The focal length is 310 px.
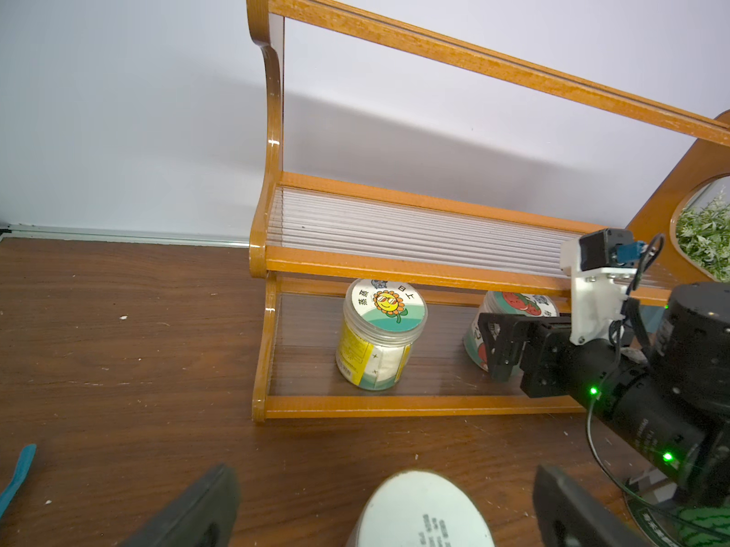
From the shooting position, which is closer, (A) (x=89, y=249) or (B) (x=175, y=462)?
(B) (x=175, y=462)

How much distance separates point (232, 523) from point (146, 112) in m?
0.471

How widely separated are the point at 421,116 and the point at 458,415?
382 mm

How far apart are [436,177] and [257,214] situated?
1.167 feet

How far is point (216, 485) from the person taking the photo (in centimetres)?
7.8

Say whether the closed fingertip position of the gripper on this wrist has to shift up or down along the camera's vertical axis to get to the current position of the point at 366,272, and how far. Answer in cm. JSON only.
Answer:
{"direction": "up", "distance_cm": 5.6}

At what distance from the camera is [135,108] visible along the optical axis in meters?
0.406

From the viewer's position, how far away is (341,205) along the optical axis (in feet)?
1.043

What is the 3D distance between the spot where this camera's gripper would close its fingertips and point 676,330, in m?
0.195

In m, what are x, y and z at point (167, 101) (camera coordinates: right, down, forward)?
(-0.241, -0.196, 0.406)

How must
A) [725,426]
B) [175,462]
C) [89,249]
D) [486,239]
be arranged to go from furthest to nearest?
[89,249] → [486,239] → [175,462] → [725,426]

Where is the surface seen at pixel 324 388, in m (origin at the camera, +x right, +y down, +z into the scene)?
(-0.043, 0.118, 0.329)

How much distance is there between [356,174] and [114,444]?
0.413m

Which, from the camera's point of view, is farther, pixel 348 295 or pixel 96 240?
pixel 96 240

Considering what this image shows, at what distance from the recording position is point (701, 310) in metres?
0.158

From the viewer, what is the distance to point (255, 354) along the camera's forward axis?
35.7 cm

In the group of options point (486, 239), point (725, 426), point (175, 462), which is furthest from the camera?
point (486, 239)

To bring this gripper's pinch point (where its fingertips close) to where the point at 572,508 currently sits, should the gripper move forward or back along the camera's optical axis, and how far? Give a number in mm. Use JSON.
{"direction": "back", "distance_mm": 23}

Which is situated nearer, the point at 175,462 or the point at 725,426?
the point at 725,426

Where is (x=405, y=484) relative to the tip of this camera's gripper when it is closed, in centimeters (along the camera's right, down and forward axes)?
(2.1, 6.8, 9.4)

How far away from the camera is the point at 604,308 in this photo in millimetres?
251

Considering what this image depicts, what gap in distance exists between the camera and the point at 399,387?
0.339m

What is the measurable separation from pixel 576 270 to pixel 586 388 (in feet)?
0.307

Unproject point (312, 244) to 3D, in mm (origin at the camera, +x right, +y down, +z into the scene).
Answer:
(-42, -21, 256)

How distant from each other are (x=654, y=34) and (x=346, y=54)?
0.435 metres

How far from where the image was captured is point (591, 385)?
0.230m

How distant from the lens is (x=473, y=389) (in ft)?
1.176
